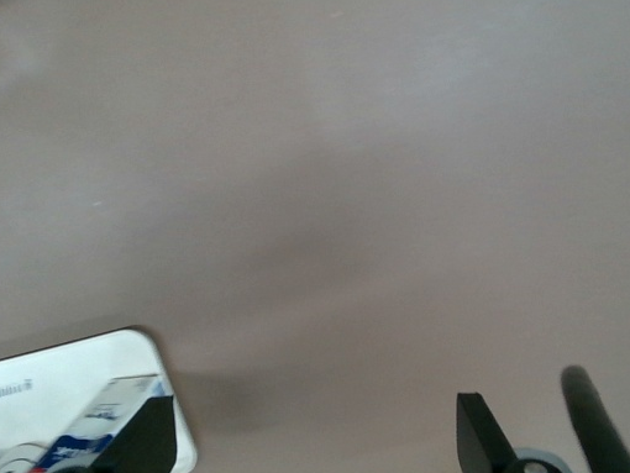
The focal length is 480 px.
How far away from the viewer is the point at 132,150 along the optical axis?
57.5 centimetres

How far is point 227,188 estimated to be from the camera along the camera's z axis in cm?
57.2

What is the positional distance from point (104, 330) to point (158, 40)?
0.37 meters

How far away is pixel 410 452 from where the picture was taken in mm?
628

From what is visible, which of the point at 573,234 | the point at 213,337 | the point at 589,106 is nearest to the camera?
the point at 589,106

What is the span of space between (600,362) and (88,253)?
2.133 feet

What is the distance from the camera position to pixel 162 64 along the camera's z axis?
0.55 metres

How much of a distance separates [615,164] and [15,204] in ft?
2.34

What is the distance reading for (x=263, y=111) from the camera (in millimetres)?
544

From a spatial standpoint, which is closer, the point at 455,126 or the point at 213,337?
the point at 455,126

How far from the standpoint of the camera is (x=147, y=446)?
0.13 meters

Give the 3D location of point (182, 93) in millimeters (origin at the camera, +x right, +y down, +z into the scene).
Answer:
(-150, -163, 551)

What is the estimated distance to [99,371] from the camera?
0.65m

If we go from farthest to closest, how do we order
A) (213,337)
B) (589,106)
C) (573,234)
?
(213,337)
(573,234)
(589,106)

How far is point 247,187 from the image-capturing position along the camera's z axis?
1.864ft

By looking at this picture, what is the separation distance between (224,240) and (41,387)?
33.6 centimetres

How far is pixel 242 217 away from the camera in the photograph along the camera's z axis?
579 millimetres

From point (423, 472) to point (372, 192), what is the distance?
385mm

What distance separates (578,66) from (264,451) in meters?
0.61

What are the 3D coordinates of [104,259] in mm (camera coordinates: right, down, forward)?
(-262, 29, 615)

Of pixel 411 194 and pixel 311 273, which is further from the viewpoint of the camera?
pixel 311 273

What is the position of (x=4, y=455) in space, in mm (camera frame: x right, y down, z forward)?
(-433, 306, 701)
